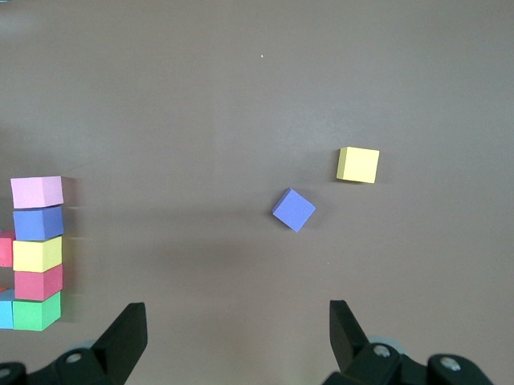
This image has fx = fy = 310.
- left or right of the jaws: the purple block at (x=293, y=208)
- right
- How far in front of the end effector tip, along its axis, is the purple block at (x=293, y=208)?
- 43.1 centimeters
